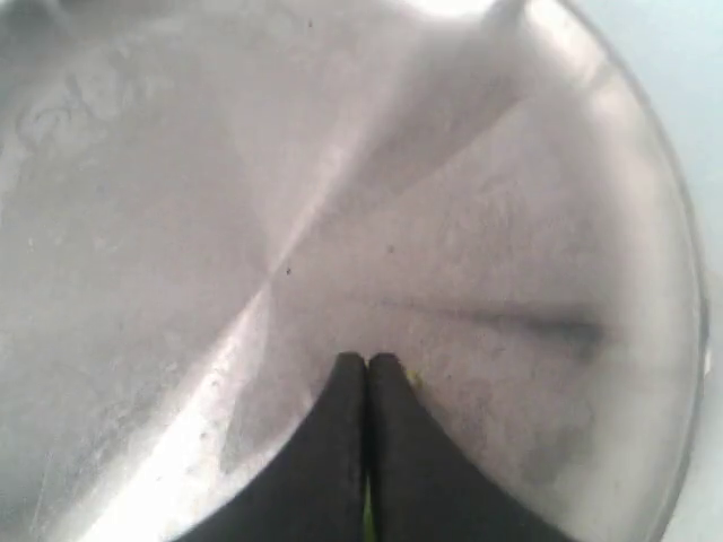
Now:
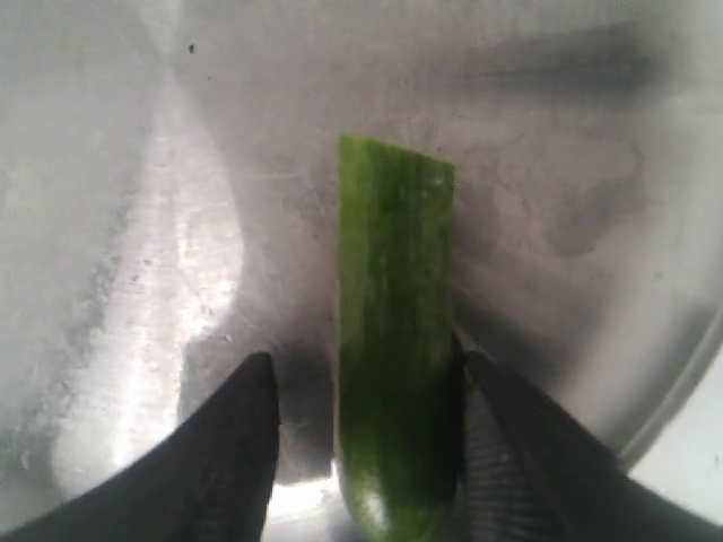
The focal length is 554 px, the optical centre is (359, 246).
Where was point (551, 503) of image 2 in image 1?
on the gripper
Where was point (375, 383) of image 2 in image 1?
out of view
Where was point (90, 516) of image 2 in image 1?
on the gripper
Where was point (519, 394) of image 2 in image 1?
on the gripper
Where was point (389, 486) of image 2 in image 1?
out of view
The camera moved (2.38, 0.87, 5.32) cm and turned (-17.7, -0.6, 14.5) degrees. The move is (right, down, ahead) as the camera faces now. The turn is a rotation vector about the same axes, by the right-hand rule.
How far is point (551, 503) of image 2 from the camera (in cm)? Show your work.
Match in image 1: it moves with the camera, so can't triangulate
Depth ~ 6.6 cm
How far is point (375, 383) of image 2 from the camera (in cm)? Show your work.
Match in image 1: out of view, so can't triangulate
Depth ~ 9.6 cm
